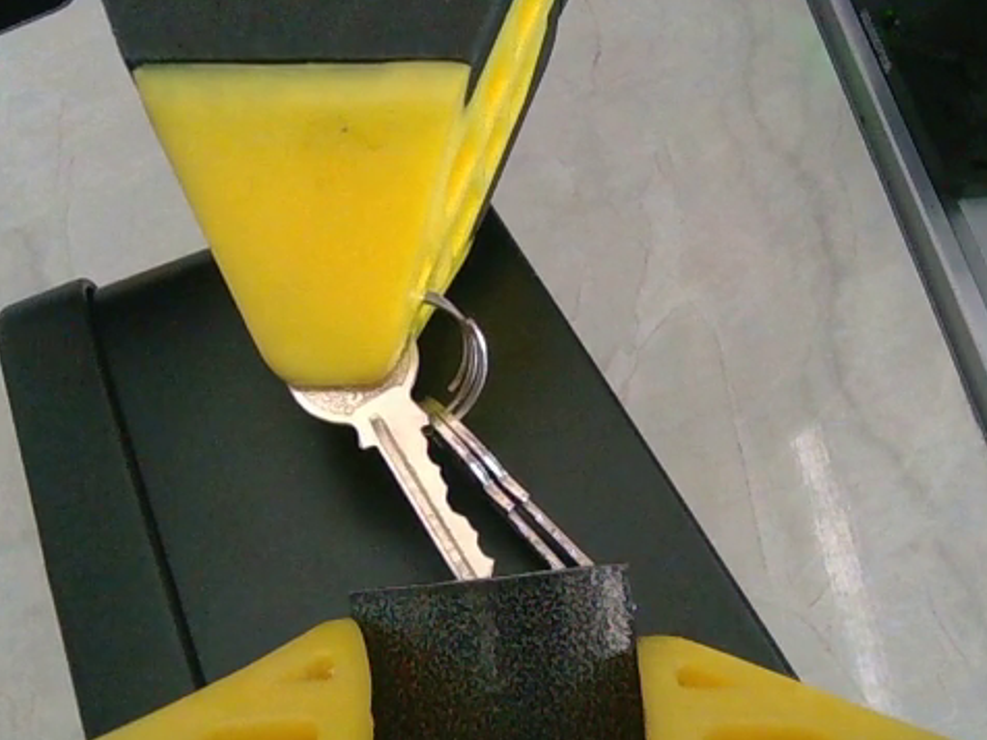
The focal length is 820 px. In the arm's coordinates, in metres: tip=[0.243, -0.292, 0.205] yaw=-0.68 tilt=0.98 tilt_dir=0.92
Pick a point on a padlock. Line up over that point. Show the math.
Padlock: pixel (502, 693)
Spot straight below the gripper: (513, 681)
Gap right in the image ≈ 0.000 m
Gap up in the image ≈ -0.003 m
Image right, in the arm's axes = (cos(yaw), sin(yaw)) = (cos(-0.68), sin(-0.68)) = (0.778, -0.629)
Image up, in the arm's axes = (-sin(yaw), cos(yaw)) = (0.629, 0.778)
Move = gap right × image right + gap up × image up = 0.000 × (0.778, -0.629) + (-0.003) × (0.629, 0.778) = (-0.002, -0.002) m
New position = tip + move = (0.243, -0.292) + (-0.002, -0.002) = (0.241, -0.294) m
Distance to move = √((-0.002)² + (-0.002)²) = 0.003 m
Already lined up (within 0.02 m)? 0.003 < 0.02, so yes
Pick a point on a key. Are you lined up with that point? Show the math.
Key: pixel (417, 473)
Spot straight below the gripper: (513, 681)
Gap right in the image ≈ -0.011 m
Gap up in the image ≈ 0.023 m
Image right, in the arm's axes = (cos(yaw), sin(yaw)) = (cos(-0.68), sin(-0.68)) = (0.778, -0.629)
Image up, in the arm's axes = (-sin(yaw), cos(yaw)) = (0.629, 0.778)
Move = gap right × image right + gap up × image up = -0.011 × (0.778, -0.629) + 0.023 × (0.629, 0.778) = (0.006, 0.025) m
New position = tip + move = (0.243, -0.292) + (0.006, 0.025) = (0.249, -0.267) m
Distance to move = √(0.006² + 0.025²) = 0.026 m
Lined up (within 0.02 m)? 0.026 ≥ 0.02, so no
